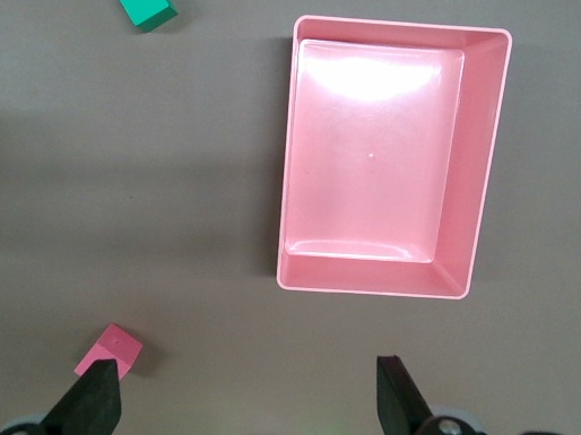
Between the surface at [443, 132] and the surface at [405, 423], the distance is 54.1 centimetres.
In the real scene, the surface at [188, 120] and the surface at [405, 417] are separated by 53.2 centimetres, point to point.
Looking through the camera, the surface at [468, 264] is about 55.1 centimetres away.
Seen from the camera, the surface at [180, 99] lies at a depth of 57.9 centimetres.
The estimated depth of the surface at [61, 255] from the camera is 63.5 centimetres.
The distance separating the surface at [468, 264] and the surface at [180, 99] is roughly 43.0 centimetres.
